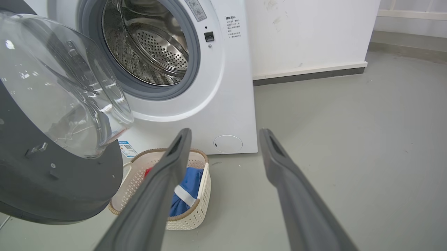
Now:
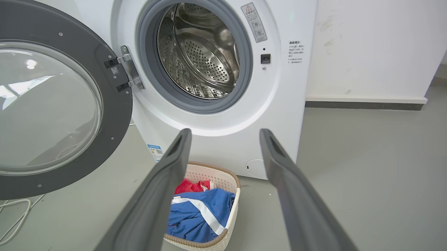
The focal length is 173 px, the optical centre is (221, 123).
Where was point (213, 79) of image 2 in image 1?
[173, 68]
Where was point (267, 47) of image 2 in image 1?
[208, 25]
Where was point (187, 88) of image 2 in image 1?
[147, 79]
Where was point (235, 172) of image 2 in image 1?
[204, 151]
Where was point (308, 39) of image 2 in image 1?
[242, 13]
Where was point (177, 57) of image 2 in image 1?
[131, 49]
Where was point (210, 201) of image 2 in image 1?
[183, 180]
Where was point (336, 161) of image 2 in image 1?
[295, 127]
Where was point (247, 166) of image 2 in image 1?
[215, 144]
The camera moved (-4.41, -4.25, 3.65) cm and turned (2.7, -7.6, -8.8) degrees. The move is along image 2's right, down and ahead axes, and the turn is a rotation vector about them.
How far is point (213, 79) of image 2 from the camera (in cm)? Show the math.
Same point in image 1: (173, 68)
Lens distortion: small
Corrected for the turn = (173, 68) rotated by (-2.7, 7.6, 8.8) degrees = (205, 73)
Shift in x = 205 - 213 = -8 px, too small to triangulate
Estimated depth ≈ 88.2 cm
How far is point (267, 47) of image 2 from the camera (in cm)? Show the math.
Same point in image 1: (208, 25)
Lens distortion: small
Corrected for the turn = (208, 25) rotated by (-2.7, 7.6, 8.8) degrees = (245, 36)
Shift in x = 245 - 267 = -22 px
Pixels from centre = 245 - 221 = 24 px
Depth = (focal length × move right - pixels from centre × move ahead) / shift = (173 × (-4.41) - 24 × 3.65) / (-22) = (-762.93 - 87.6) / (-22) = -850.53 / (-22) = 38.7 cm
